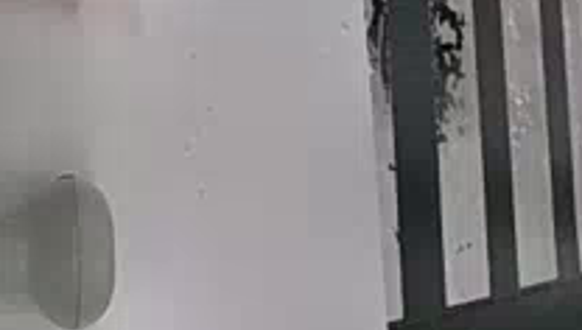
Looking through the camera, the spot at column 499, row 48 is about 294.5 centimetres away.
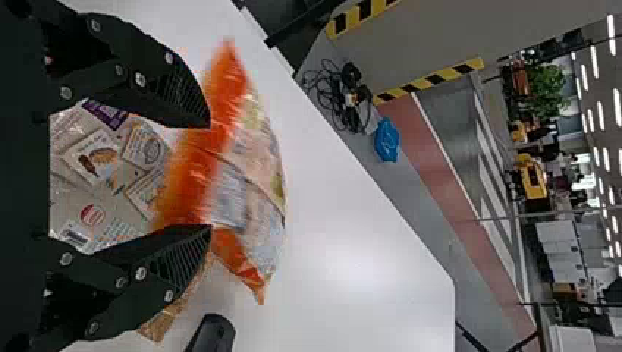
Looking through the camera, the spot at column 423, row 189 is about 301.3 centimetres away.
